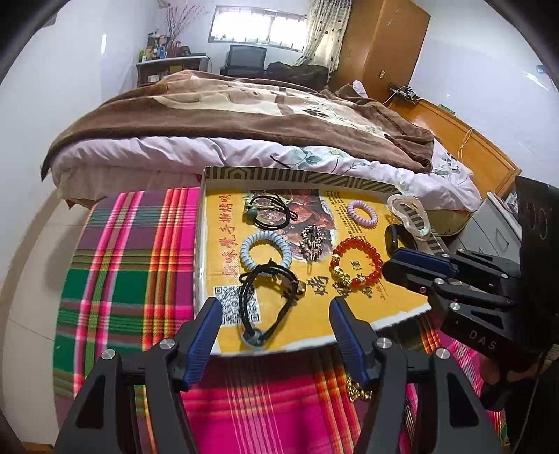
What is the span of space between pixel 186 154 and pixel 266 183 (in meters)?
0.296

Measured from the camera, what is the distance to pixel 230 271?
20.5 cm

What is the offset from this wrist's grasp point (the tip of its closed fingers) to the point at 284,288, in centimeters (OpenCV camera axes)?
(0.8, 0.8, 7.2)

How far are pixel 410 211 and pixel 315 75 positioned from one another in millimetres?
2336

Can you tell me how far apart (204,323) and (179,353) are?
2.3 cm

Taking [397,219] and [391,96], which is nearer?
[397,219]

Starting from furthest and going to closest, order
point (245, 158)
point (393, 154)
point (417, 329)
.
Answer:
1. point (393, 154)
2. point (245, 158)
3. point (417, 329)

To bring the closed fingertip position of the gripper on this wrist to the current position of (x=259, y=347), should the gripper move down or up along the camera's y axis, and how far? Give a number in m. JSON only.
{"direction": "down", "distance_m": 0.048}

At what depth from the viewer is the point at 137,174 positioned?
17.80 inches

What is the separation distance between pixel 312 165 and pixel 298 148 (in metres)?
0.064

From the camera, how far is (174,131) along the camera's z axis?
0.470 metres

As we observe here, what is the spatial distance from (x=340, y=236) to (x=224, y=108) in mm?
704

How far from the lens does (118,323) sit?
144 millimetres

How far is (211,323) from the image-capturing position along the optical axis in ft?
0.330

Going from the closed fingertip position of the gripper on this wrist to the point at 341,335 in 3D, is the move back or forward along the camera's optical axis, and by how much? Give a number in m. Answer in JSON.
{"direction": "back", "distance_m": 0.035}

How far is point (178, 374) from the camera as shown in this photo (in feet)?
0.208

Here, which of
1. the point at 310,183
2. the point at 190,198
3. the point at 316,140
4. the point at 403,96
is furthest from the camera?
the point at 403,96

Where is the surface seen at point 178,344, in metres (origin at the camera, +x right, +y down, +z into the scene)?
(-0.041, 0.042, 0.075)

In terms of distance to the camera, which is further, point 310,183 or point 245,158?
point 245,158

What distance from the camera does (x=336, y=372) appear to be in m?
0.160

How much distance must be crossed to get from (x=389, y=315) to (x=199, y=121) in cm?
66.1

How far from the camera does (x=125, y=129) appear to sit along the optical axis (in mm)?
410

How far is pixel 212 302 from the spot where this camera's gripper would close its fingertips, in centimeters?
4.1

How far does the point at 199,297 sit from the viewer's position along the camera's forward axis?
0.175 meters

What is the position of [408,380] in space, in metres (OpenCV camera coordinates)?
(0.053, 0.054, 0.061)

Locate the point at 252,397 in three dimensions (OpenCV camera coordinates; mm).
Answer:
(-20, 119, 136)

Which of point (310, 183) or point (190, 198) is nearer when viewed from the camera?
point (190, 198)
